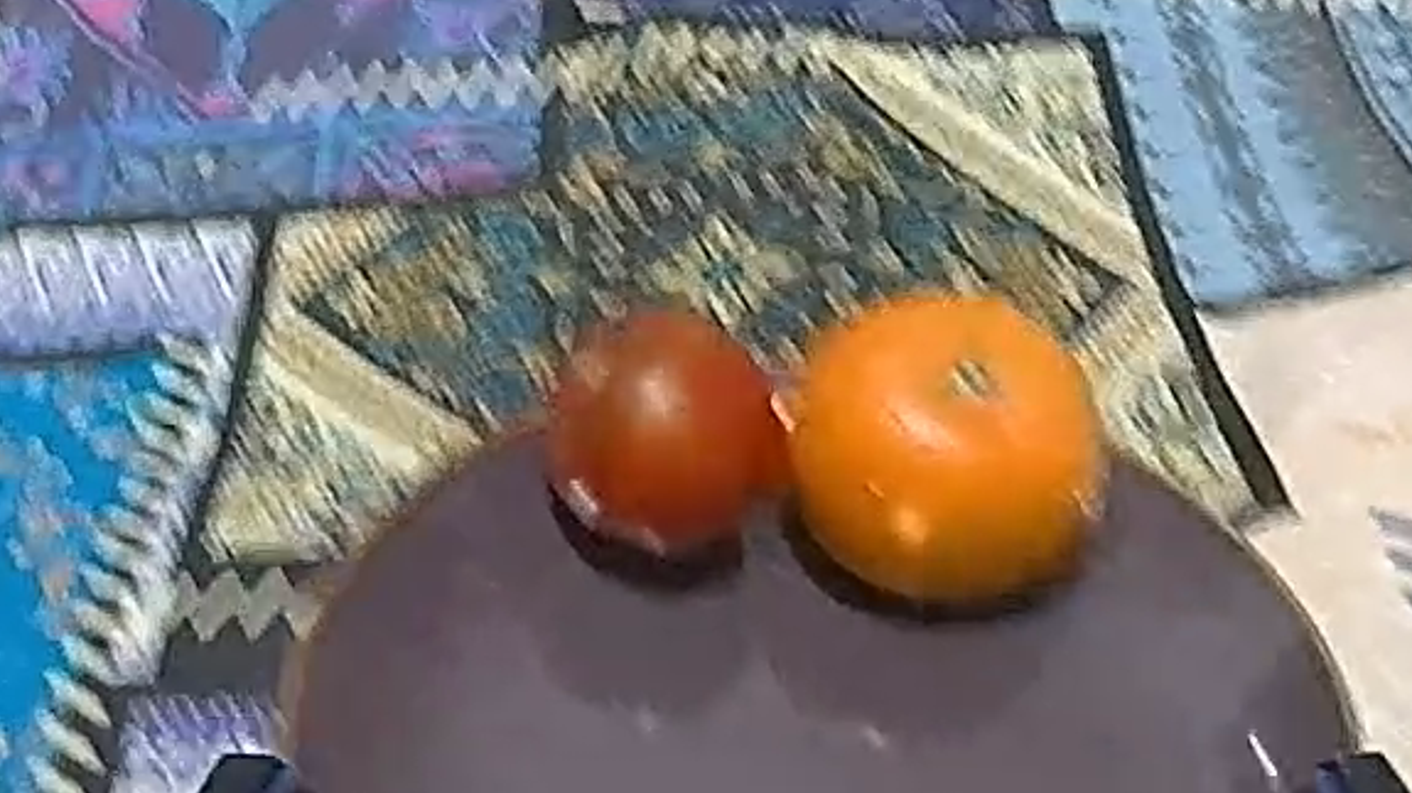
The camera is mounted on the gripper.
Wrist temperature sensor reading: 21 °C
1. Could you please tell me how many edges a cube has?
A cube has twelve edges.
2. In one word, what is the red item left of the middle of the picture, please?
Tomato
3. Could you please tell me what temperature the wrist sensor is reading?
The wrist sensor is reading 21 °C.
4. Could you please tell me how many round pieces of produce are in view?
Two pieces.
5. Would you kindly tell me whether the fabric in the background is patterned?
Yes, it is patterned.
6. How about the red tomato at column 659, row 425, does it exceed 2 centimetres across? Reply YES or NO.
YES
